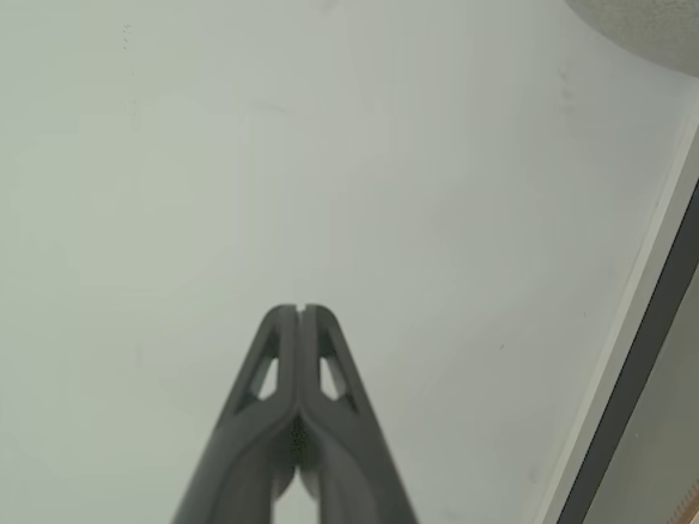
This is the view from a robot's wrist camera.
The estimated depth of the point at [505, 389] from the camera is 0.716 meters.
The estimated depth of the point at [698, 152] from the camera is 0.607 meters.
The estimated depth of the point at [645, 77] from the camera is 0.577 meters.
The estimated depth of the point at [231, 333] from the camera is 0.635 meters.
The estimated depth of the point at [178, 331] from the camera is 0.627 meters.
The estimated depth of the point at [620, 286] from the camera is 0.676 meters.
